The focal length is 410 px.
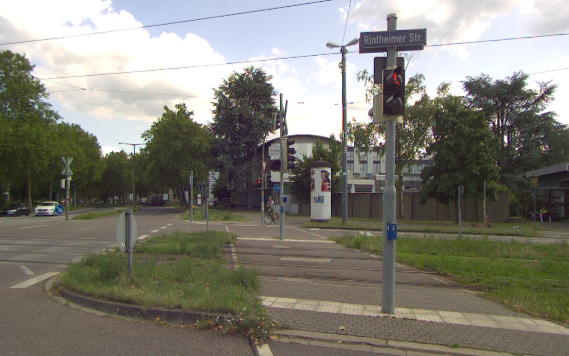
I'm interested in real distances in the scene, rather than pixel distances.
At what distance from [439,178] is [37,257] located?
25448mm

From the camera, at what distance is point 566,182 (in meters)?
32.0

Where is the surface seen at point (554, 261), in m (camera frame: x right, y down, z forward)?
(5.76, 1.74, 9.46)

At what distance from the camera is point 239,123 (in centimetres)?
5282

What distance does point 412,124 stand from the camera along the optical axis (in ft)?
108

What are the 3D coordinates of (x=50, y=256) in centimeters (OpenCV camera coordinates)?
(-567, 181, 938)

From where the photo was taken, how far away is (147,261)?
25.4 feet

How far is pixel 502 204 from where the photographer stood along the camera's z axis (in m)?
32.5

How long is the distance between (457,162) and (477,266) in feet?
71.5

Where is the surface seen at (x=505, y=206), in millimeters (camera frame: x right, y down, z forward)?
(16394, 2072, 32672)

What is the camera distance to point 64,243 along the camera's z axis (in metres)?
12.0

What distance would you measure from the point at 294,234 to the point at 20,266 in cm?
967

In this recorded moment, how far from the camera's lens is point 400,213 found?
34560 mm

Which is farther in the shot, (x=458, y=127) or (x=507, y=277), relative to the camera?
(x=458, y=127)

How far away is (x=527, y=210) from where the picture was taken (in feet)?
108

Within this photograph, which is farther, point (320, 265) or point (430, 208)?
point (430, 208)

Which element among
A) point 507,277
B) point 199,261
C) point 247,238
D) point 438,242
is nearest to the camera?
point 507,277

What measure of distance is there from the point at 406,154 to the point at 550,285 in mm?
25967

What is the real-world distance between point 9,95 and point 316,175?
119 feet

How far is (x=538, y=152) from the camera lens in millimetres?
57034

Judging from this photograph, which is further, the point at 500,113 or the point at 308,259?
the point at 500,113

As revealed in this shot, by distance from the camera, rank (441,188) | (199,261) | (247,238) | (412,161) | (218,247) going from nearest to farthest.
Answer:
(199,261), (218,247), (247,238), (441,188), (412,161)

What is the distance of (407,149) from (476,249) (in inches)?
765
